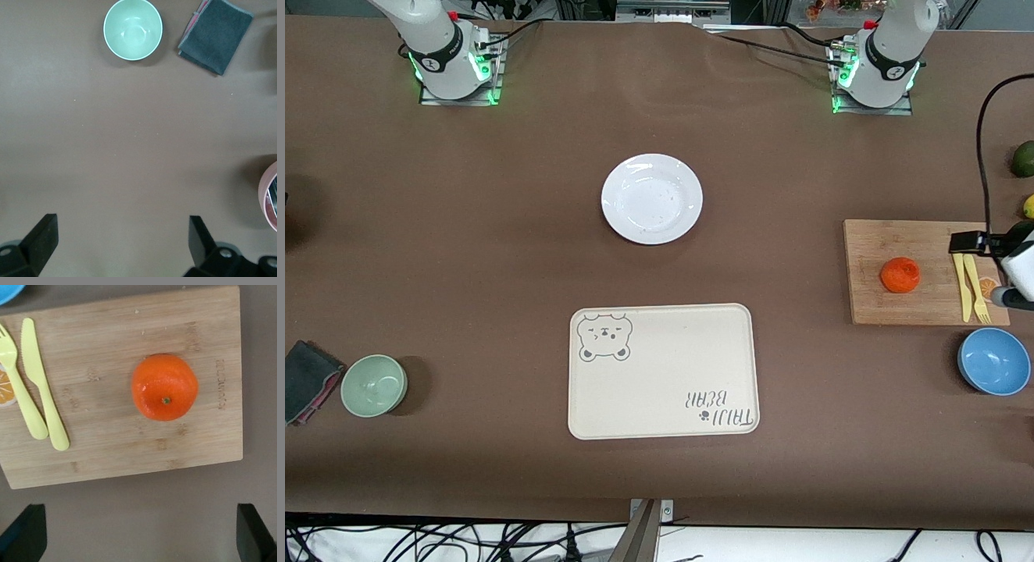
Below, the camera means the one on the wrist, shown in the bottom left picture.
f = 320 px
How far ahead of the fingertips, along the gripper's axis, is the cutting board at <94, 344> in inches? Leave out the unit.
8.5
The yellow knife at <44, 384>: how far in front of the fingers, along the direction the hand points in inches? Leave out the unit.
8.9
gripper to the yellow knife at <44, 384>: go left or go right?
left
left or right of the jaws: the cutting board at <94, 344>
left
Vertically, in the tool's frame, how far is it from the tool tip's line to the yellow knife at <44, 384> in inches? Leave out the unit. Positive means down.
-1.9
